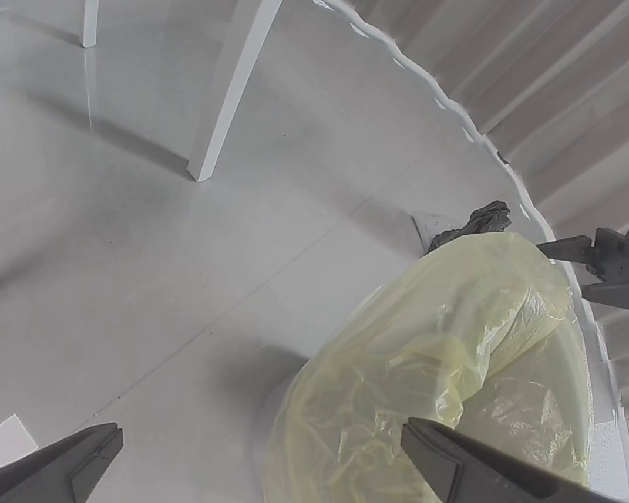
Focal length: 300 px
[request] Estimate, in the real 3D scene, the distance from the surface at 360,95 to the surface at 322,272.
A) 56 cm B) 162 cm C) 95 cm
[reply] A
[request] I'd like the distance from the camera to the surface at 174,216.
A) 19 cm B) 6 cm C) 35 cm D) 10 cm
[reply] C
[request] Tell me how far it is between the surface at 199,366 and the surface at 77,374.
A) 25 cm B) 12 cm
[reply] B
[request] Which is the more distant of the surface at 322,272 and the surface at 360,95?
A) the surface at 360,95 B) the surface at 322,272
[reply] A
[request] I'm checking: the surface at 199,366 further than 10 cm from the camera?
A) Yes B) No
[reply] A
